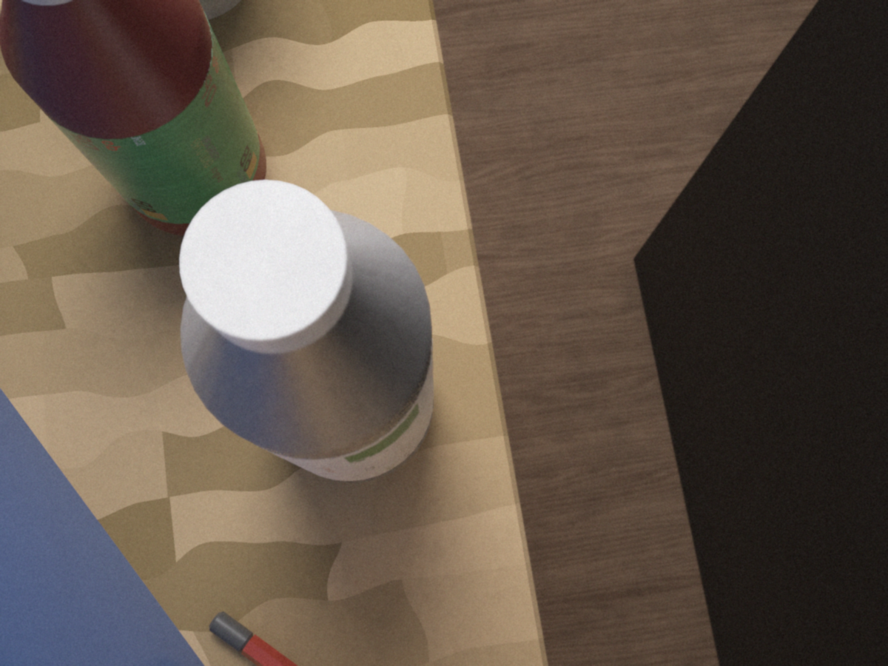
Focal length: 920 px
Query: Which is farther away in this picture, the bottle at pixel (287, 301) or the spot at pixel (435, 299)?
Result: spot at pixel (435, 299)
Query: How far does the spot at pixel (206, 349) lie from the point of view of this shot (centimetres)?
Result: 19.9
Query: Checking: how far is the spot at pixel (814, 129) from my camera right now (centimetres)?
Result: 69.8
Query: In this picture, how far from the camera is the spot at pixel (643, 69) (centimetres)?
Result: 134.8
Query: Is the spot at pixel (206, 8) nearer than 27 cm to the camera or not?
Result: Nope.
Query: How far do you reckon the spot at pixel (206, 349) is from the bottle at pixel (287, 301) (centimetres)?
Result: 4.3
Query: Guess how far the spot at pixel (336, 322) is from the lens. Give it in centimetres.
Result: 18.4
